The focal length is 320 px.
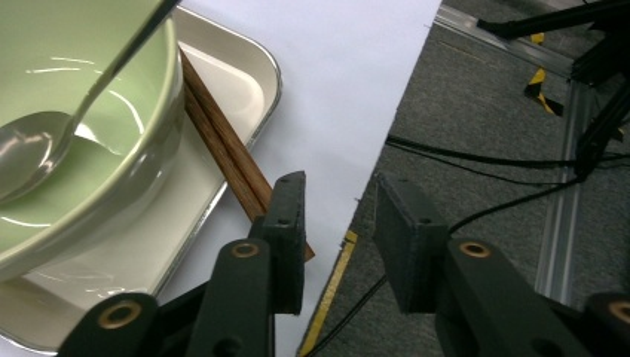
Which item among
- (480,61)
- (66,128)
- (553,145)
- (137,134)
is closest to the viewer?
(66,128)

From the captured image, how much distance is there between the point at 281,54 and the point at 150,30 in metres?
0.09

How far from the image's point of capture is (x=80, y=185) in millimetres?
131

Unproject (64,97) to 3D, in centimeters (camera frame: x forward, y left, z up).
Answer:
(14.1, 11.0, 3.6)

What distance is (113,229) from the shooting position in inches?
4.07

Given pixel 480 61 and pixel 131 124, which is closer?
pixel 131 124

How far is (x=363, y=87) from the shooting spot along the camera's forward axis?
0.588 ft

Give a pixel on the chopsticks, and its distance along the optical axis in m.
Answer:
(229,159), 0.140 m

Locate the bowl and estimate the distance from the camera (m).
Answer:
(112,112), 0.141 m

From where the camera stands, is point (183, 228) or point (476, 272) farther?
point (183, 228)

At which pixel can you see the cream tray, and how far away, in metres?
(245, 73), 0.169 metres

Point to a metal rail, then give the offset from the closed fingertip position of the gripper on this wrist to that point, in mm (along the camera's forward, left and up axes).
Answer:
(565,223), offset (757, -676, -113)

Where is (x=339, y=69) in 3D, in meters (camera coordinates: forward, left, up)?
(0.182, -0.015, 0.062)

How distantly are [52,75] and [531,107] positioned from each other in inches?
45.97

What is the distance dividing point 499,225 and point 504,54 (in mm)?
583

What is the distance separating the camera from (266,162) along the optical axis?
15.7cm

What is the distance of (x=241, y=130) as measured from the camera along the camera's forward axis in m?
0.16

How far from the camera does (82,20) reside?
12.6 centimetres

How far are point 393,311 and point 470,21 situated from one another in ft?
3.17

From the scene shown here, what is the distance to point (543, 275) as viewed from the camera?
2.676 ft

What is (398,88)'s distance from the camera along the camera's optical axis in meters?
0.18
